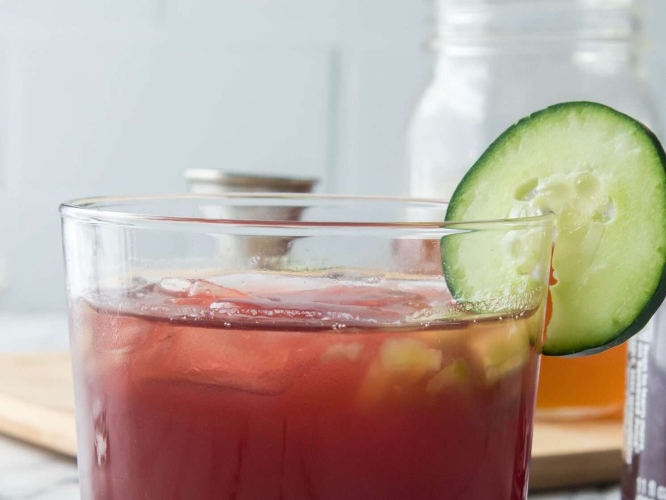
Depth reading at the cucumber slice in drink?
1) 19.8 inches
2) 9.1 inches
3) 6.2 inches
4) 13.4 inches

4) 13.4 inches

